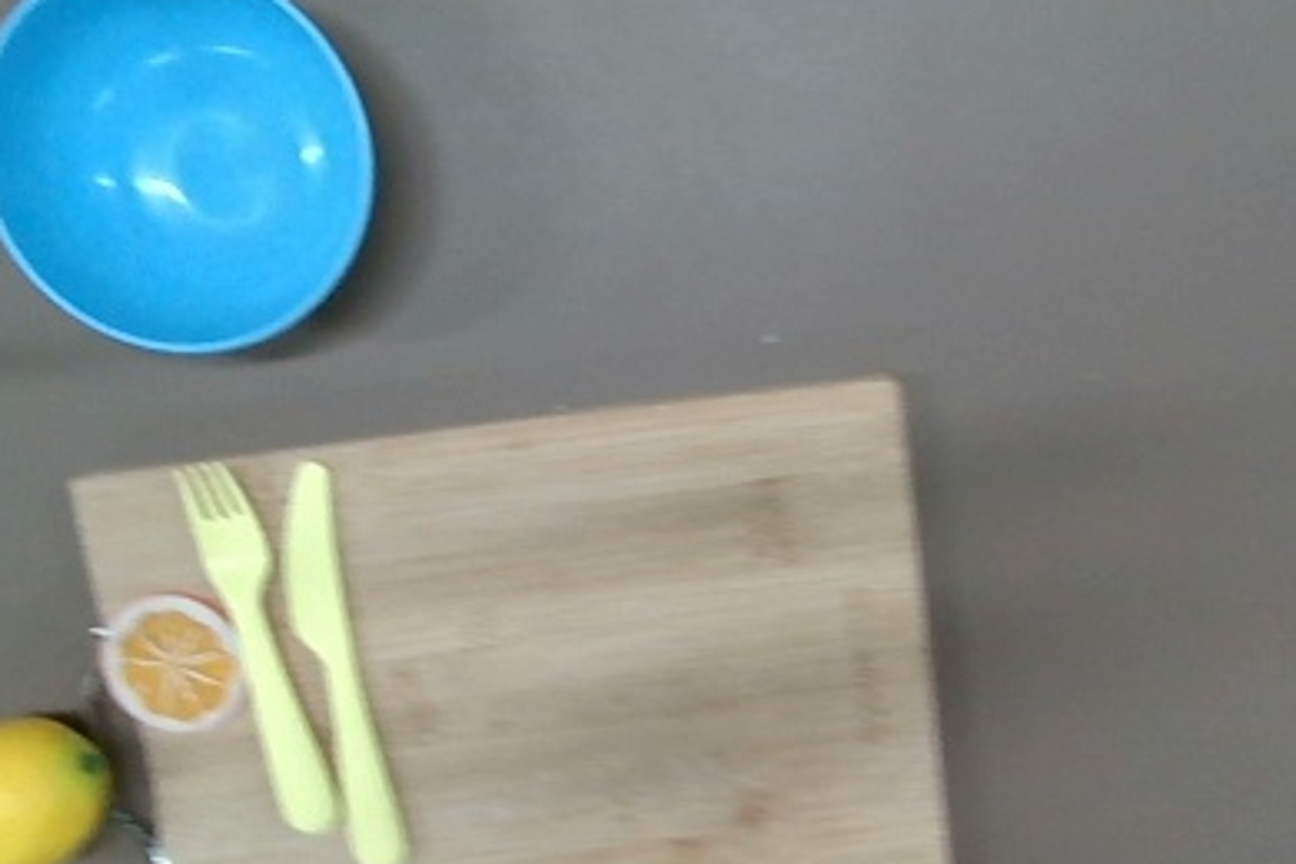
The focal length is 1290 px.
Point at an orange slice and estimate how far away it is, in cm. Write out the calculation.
Location: (171, 652)
Opposite edges: (101, 662), (237, 662)
Size in the image = 237 - 101 = 136 px
Actual size ≈ 5.5 cm
Depth = focal length * actual size / size in the image = 1290 * 5.5 / 136 = 52.2 cm
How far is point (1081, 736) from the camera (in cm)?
56.0
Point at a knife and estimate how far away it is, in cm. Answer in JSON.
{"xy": [317, 606], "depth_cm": 51.5}
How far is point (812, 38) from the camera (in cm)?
49.6
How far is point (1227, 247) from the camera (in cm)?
52.0
